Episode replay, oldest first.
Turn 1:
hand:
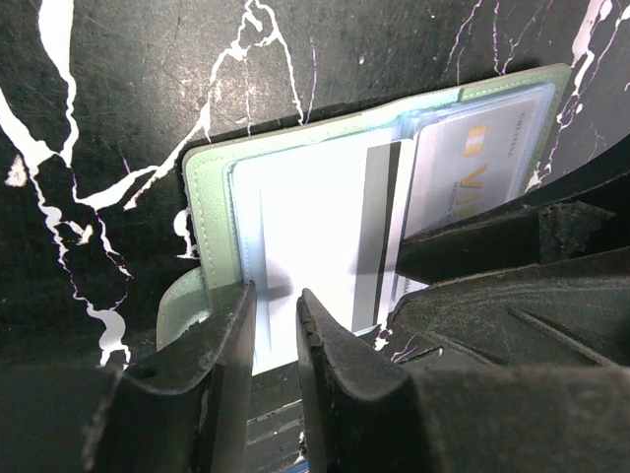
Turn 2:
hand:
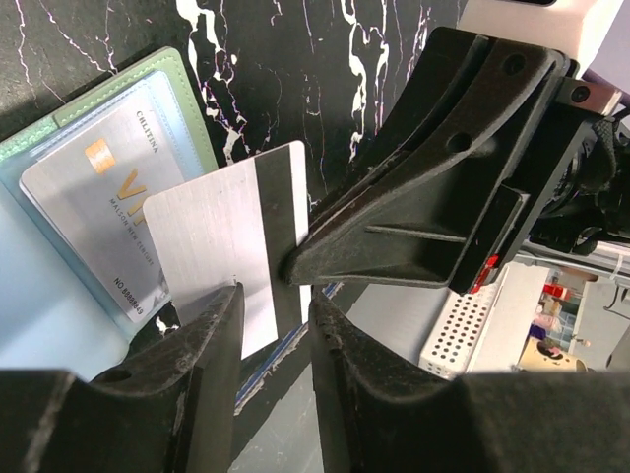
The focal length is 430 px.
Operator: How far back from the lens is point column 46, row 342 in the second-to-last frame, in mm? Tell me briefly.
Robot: That's 122 mm.
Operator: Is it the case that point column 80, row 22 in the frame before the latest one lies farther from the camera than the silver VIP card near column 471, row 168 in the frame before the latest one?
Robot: No
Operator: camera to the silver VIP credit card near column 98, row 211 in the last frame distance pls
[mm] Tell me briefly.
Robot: Roughly 153 mm from the viewpoint.
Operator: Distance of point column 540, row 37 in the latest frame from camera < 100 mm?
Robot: No
